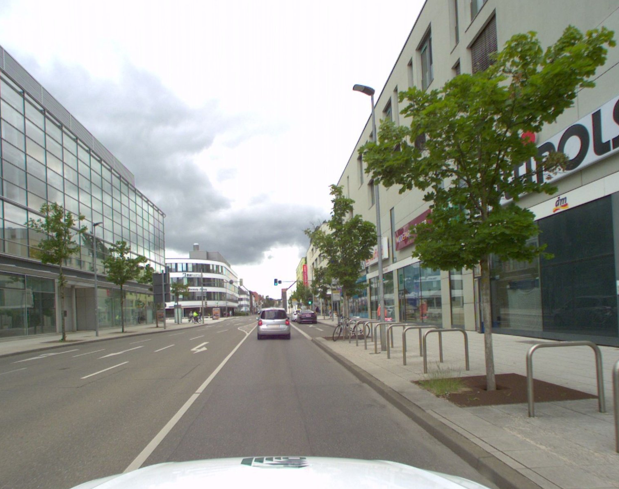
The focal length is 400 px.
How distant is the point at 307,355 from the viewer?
41.2ft

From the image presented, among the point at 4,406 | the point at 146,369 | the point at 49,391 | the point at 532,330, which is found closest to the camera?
the point at 4,406

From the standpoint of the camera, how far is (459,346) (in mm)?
11866

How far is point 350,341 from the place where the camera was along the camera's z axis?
15285 millimetres

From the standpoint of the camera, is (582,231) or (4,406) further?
(582,231)

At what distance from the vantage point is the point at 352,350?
12.4 meters

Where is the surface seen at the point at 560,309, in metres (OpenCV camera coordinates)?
(7.26, 1.95, 12.35)

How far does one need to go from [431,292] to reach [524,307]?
713 centimetres

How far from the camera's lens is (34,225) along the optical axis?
71.2 ft

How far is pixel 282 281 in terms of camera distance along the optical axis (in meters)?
60.1

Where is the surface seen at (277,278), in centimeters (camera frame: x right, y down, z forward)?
(-518, 523, 5983)

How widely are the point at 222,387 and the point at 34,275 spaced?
25.1m

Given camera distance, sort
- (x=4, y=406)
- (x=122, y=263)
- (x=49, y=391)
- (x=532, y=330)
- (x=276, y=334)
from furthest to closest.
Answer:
(x=122, y=263)
(x=276, y=334)
(x=532, y=330)
(x=49, y=391)
(x=4, y=406)

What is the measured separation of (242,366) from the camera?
999 centimetres

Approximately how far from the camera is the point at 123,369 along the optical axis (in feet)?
33.0

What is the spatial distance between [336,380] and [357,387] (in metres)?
0.93

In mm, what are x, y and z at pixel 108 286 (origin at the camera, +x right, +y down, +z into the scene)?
(-19920, 4023, 37025)

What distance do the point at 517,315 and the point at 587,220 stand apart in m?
4.84

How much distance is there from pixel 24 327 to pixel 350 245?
21.9 metres

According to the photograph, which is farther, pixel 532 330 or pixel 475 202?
pixel 532 330

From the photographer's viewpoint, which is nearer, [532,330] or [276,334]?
[532,330]

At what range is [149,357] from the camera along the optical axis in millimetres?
12770

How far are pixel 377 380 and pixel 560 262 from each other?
25.9ft
